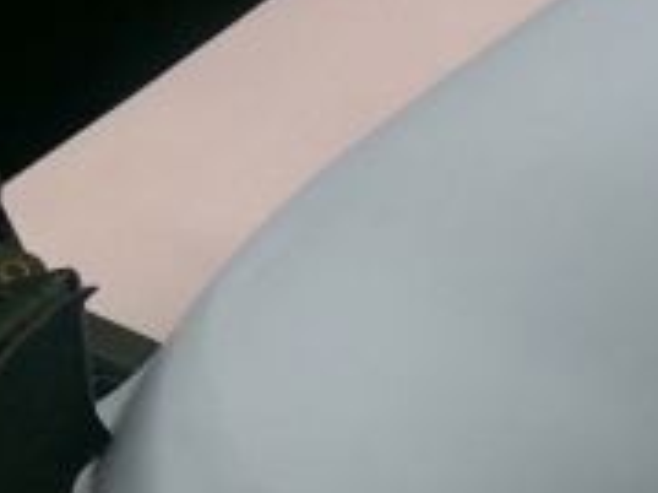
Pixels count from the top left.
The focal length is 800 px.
Is the gap between the camera and the spot at (292, 75) smaller than 30 centimetres?
(A) Yes
(B) No
B
Quick check: how far is the spot at (108, 185) from the spot at (204, 119)?
(A) 28.0 centimetres
(B) 5.9 centimetres
(C) 12.9 centimetres
(D) 2.7 centimetres
B
Checking: how far is the spot at (167, 163) from my camera right now?
(A) 39.2 centimetres
(B) 19.2 centimetres
(C) 9.4 centimetres
(D) 4.6 centimetres
A
Is the spot at (200, 347) at less than 17 centimetres from the camera?
(A) No
(B) Yes
B
What depth does the camera see the spot at (255, 343) at?
(A) 8.1 centimetres
(B) 21.4 centimetres
(C) 13.2 centimetres
(D) 34.8 centimetres
A
If I'm looking through this camera, how far away is the spot at (108, 185)?
(A) 19.9 centimetres
(B) 40.1 centimetres
B
Check: the spot at (204, 119) nearer than 80 centimetres to camera?
(A) No
(B) Yes
B
